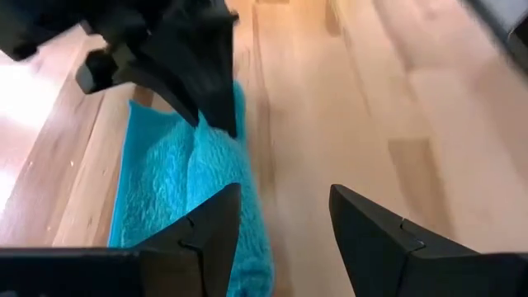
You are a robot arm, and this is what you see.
Please estimate how far the teal towel located at 163,194 lies ahead of the gripper tips along its pointing axis. Answer in mm. Looks like 61 millimetres.
what's the side-to-side gap from the fingers to the teal towel located at 163,194
Answer in mm. Roughly 79 millimetres to the left.
